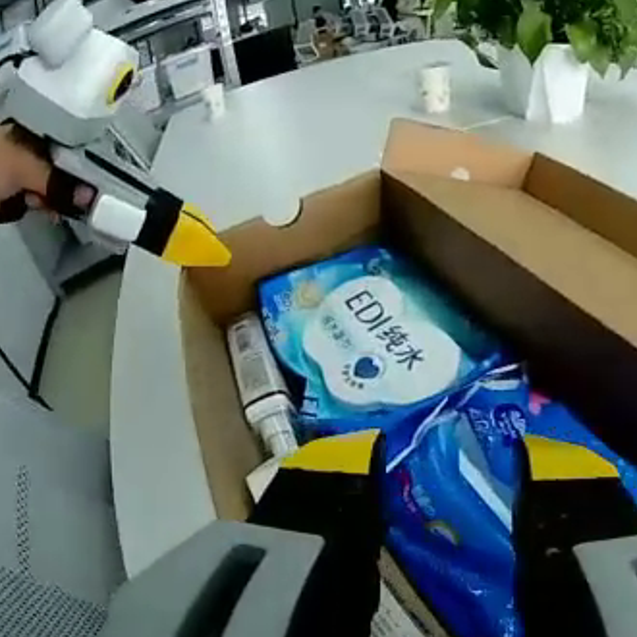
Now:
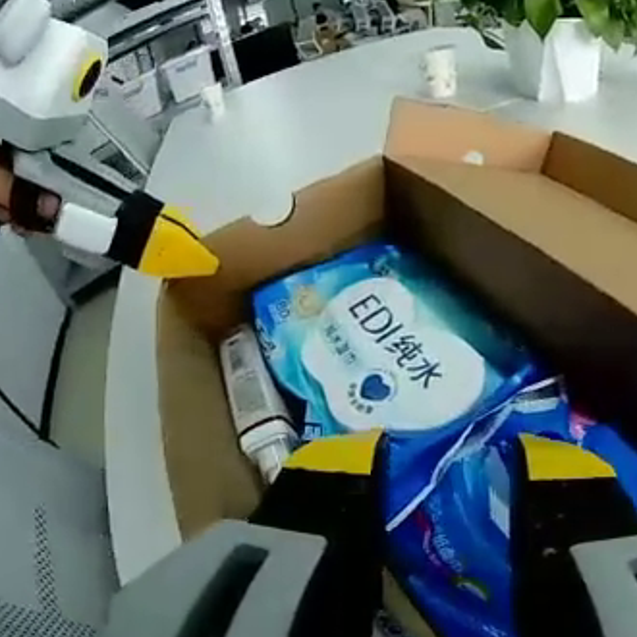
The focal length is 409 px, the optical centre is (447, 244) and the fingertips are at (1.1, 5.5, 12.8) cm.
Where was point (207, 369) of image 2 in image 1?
[216, 349]
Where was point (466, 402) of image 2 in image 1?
[443, 382]
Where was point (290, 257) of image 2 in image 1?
[294, 255]
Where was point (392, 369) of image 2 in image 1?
[382, 353]
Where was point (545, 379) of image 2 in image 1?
[510, 364]
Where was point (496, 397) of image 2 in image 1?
[468, 377]
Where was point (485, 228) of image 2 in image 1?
[468, 239]
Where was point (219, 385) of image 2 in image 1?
[226, 363]
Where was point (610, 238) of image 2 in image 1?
[581, 252]
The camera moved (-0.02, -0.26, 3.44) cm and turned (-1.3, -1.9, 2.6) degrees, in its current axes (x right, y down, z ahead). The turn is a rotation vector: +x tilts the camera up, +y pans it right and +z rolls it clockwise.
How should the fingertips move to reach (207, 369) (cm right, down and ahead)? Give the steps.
In image 1: (216, 349)
Lens distortion: too large to triangulate
Estimated depth ~ 18.3 cm
Right of the camera ~ -12.7 cm
Down from the camera ~ 6.6 cm
From the fingertips = (right, down, depth) - fingertips = (-12.7, 6.6, 18.3) - (1.1, 5.5, 12.8) = (-13.8, 1.1, 5.5) cm
If I closed now, would that point be between the fingertips? no
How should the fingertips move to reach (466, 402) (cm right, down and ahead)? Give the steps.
In image 1: (443, 382)
Lens distortion: too large to triangulate
Estimated depth ~ 16.5 cm
Right of the camera ~ 0.8 cm
Down from the camera ~ 6.7 cm
From the fingertips = (right, down, depth) - fingertips = (0.8, 6.7, 16.5) - (1.1, 5.5, 12.8) = (-0.3, 1.2, 3.7) cm
If I closed now, would that point be between the fingertips? no
